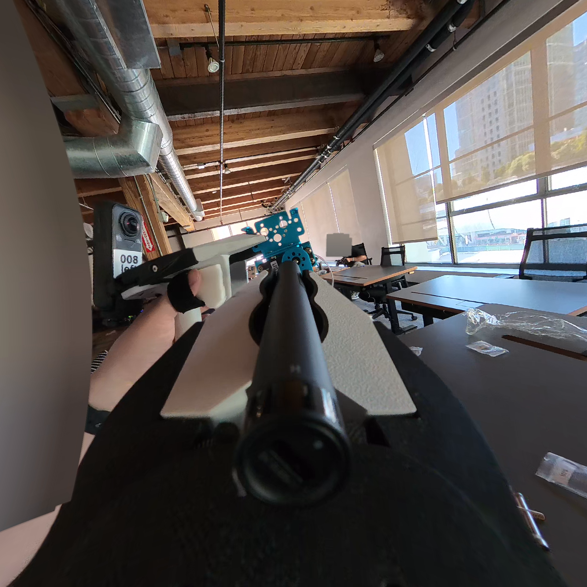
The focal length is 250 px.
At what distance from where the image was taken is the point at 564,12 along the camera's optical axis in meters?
2.291

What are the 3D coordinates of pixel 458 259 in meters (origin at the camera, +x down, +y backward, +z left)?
(-0.576, -4.124, -2.757)

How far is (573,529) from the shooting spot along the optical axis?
219 mm

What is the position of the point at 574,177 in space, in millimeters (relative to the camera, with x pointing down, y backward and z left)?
(-1224, -2591, -2957)

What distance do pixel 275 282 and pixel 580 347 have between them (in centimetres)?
62.4

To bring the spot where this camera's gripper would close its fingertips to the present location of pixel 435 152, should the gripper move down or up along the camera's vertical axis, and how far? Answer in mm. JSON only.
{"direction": "up", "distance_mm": 2193}

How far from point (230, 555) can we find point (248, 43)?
3625 millimetres

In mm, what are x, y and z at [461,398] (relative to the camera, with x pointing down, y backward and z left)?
(169, -395, -270)

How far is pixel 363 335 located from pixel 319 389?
0.041 meters

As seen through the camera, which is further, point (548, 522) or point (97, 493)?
point (548, 522)

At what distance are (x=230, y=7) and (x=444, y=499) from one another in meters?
3.040

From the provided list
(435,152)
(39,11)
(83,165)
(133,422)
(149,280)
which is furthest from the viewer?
(435,152)

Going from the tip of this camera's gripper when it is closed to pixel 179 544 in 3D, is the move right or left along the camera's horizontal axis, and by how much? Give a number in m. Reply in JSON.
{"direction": "left", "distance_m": 0.017}

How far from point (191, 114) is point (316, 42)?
63.87 inches

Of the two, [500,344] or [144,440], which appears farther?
[500,344]

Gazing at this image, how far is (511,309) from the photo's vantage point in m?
0.643

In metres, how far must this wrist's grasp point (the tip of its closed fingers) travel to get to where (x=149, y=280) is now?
0.143

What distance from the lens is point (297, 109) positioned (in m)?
4.199

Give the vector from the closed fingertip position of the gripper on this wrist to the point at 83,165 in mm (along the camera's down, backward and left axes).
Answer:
(-1138, -2058, 1888)

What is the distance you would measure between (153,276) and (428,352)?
554 mm

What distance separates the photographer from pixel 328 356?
79mm

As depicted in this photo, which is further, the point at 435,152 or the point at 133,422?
the point at 435,152

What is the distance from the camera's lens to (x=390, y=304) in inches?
113.59

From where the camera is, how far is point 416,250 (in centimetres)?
487.9

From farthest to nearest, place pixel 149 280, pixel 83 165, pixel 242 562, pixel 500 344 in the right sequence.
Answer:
1. pixel 83 165
2. pixel 500 344
3. pixel 149 280
4. pixel 242 562

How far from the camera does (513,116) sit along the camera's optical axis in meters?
2.891

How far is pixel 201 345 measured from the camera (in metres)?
0.084
